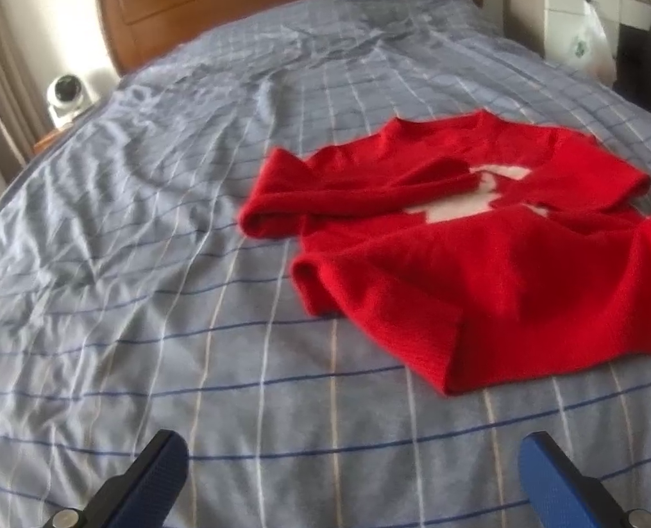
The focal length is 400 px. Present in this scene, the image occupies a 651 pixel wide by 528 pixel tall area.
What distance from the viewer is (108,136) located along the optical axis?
87.0cm

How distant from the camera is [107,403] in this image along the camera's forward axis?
274mm

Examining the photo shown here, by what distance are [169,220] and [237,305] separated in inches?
7.92

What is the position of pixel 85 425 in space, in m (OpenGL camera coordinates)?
(-0.200, -0.122, -0.261)

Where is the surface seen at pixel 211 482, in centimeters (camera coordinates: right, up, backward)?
(-7.7, -13.9, -22.2)

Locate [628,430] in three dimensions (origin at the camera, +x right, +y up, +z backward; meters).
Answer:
(0.201, -0.103, -0.187)

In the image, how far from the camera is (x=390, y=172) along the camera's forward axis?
0.437 meters

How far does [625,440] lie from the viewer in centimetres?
18.4

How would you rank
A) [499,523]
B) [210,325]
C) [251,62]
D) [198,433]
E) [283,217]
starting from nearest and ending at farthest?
[499,523]
[198,433]
[210,325]
[283,217]
[251,62]

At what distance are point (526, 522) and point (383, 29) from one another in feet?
4.607

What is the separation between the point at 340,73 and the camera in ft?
2.757

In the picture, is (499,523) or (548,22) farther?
(548,22)

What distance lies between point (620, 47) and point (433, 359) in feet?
6.550

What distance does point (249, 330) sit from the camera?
29.9cm

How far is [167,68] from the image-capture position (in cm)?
136.3

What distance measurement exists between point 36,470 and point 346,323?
296 millimetres

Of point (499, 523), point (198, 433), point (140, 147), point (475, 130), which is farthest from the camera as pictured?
point (140, 147)

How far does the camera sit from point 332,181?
16.66 inches

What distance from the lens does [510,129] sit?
0.481 m

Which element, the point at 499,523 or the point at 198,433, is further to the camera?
the point at 198,433

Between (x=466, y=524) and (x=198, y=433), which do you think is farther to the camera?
(x=198, y=433)

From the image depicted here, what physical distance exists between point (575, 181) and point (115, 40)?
2113 mm

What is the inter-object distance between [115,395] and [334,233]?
0.240 meters
